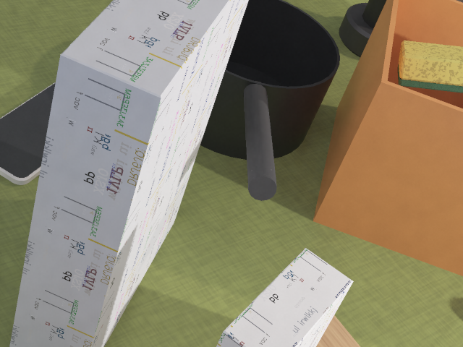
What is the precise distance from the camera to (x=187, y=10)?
0.497 metres

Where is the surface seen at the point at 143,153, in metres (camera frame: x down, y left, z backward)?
(-0.011, 0.047, -0.455)

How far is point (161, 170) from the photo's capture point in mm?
543

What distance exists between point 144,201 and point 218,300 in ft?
0.674

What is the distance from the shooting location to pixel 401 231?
794 millimetres

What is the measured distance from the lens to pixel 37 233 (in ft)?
1.702

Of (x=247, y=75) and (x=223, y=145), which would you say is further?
(x=247, y=75)

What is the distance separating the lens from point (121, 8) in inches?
18.88

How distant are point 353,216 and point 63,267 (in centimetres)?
34.5

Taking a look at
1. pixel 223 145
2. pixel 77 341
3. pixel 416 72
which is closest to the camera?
pixel 77 341

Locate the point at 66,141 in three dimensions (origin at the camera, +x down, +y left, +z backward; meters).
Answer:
(-0.018, 0.091, -0.467)

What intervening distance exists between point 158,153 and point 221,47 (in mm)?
109

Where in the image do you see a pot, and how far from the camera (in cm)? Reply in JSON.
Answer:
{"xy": [273, 59], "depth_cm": 95.0}

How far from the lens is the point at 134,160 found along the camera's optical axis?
0.460m

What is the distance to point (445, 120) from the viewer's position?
0.710 m

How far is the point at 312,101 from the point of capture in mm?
827

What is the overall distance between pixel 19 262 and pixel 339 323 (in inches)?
10.18

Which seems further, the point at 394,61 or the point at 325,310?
the point at 394,61
